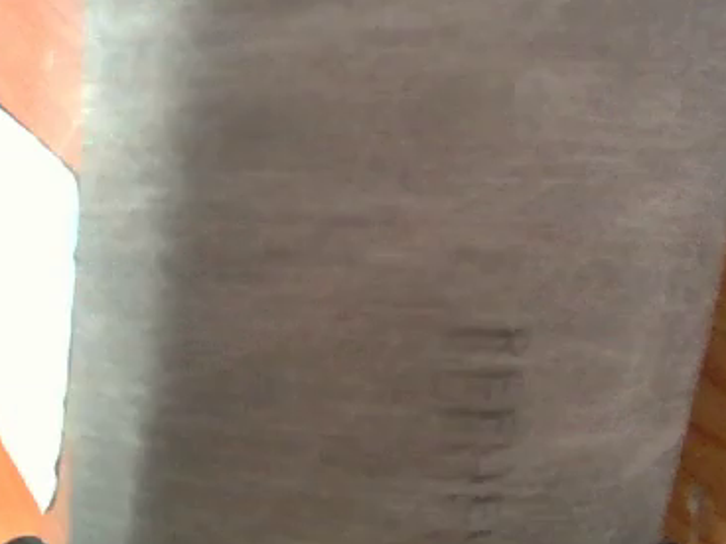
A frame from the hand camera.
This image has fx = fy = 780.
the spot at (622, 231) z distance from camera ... 73 millimeters
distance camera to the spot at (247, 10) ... 67 millimeters
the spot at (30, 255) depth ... 298 millimeters
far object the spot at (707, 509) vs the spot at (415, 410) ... The spot at (707, 509)
